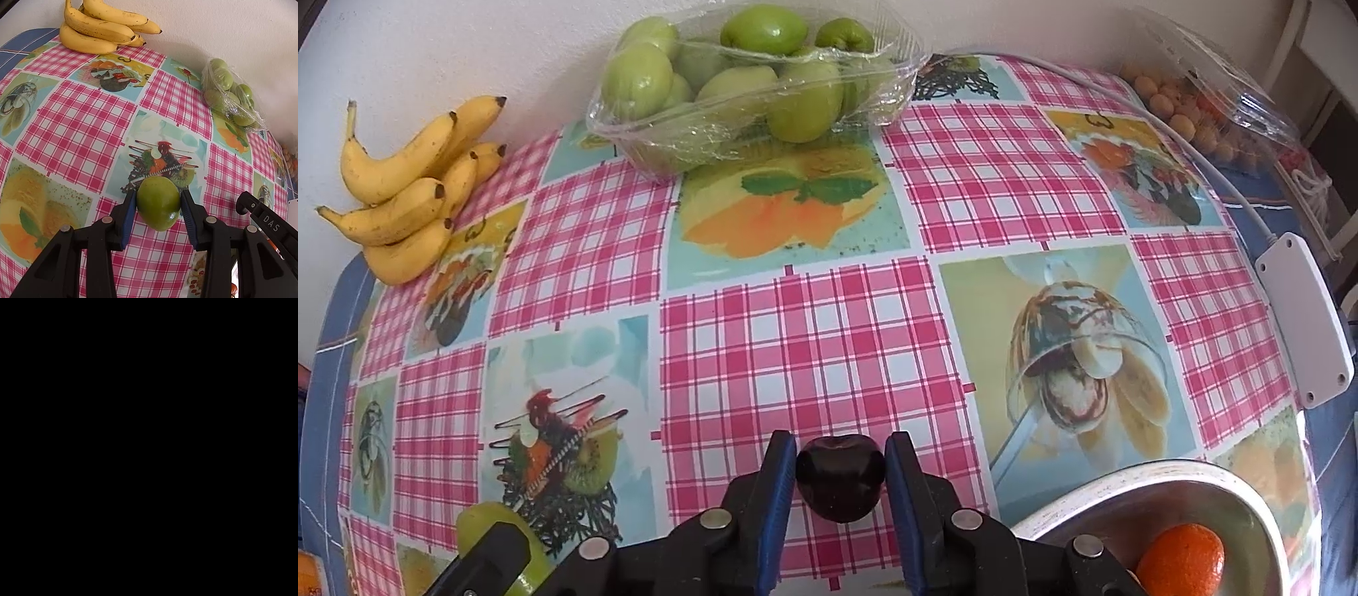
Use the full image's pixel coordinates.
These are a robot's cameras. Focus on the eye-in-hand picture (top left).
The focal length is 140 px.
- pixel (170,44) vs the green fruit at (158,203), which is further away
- Pixel (170,44).
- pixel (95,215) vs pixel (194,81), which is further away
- Pixel (194,81).
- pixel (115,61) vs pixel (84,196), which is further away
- Pixel (115,61).
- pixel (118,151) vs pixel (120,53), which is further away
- Pixel (120,53).
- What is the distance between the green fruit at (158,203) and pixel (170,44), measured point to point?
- 33 centimetres.
